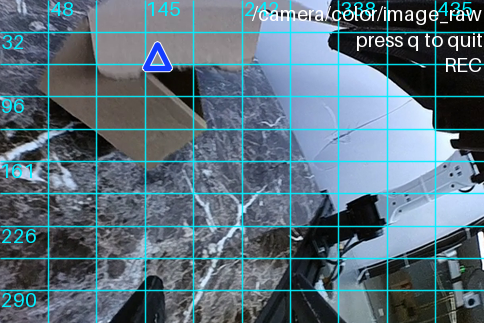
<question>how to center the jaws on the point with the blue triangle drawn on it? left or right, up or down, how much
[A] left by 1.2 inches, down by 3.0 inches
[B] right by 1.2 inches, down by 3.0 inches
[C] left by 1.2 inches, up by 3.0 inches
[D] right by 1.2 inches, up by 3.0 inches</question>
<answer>C</answer>
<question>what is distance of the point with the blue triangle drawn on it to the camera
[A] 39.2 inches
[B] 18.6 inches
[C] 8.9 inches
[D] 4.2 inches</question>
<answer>D</answer>
